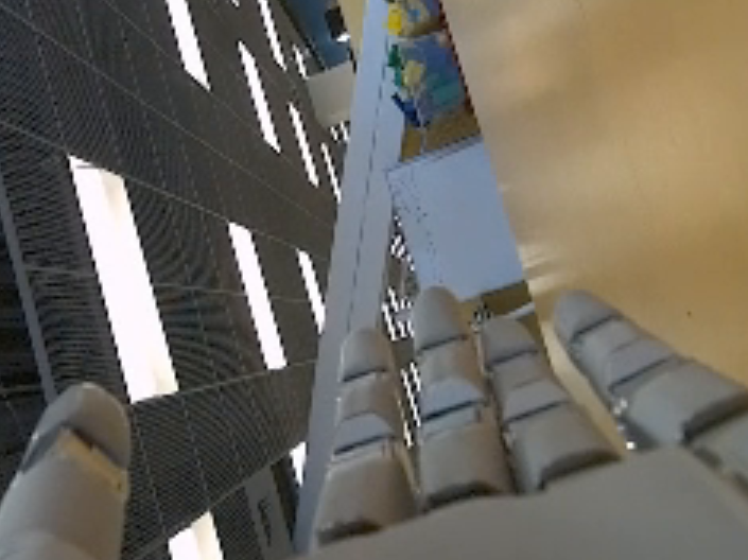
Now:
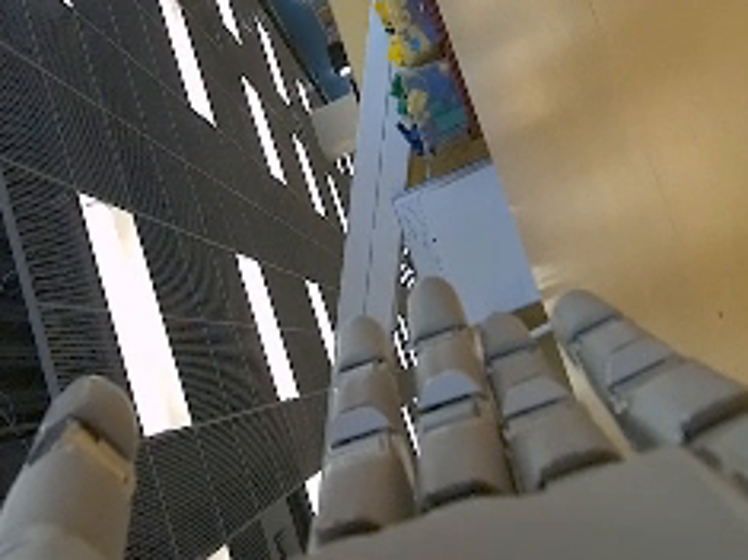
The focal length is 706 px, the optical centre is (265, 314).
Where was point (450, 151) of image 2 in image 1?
[444, 124]
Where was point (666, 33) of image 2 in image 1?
[646, 31]
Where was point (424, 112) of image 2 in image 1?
[421, 85]
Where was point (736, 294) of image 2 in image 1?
[704, 296]
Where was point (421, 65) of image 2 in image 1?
[419, 35]
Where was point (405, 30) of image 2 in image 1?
out of view
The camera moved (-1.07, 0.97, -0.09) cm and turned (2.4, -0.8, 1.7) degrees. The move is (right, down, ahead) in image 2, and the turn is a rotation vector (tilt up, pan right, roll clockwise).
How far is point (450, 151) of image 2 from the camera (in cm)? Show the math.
Match in image 1: (444, 124)
Lens distortion: small, but non-square pixels can throw off triangulation
Estimated depth ≈ 512.8 cm
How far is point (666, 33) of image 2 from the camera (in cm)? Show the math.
Match in image 1: (646, 31)
Lens distortion: small, but non-square pixels can throw off triangulation
Estimated depth ≈ 34.6 cm
